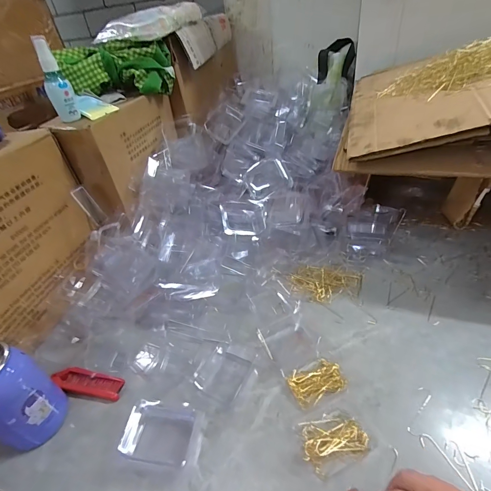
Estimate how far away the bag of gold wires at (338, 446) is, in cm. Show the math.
Edge pixels: (302, 447), (369, 447)
True size ≈ 7.4 cm
Size in the image = 369 - 302 = 67 px
Focal length ≈ 310 px
Depth = focal length * true size / size in the image = 310 * 7.4 / 67 = 34.2 cm
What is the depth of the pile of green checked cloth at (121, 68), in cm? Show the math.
Edge pixels: (59, 68), (172, 66)
True size ≈ 22.4 cm
Size in the image = sqrt((172 - 59)^2 + (68 - 66)^2) = 113 px
Depth = focal length * true size / size in the image = 310 * 22.4 / 113 = 61.5 cm
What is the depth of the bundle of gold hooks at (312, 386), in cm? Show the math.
Edge pixels: (292, 393), (340, 368)
True size ≈ 6.9 cm
Size in the image = sqrt((340 - 292)^2 + (393 - 368)^2) = 54 px
Depth = focal length * true size / size in the image = 310 * 6.9 / 54 = 39.6 cm
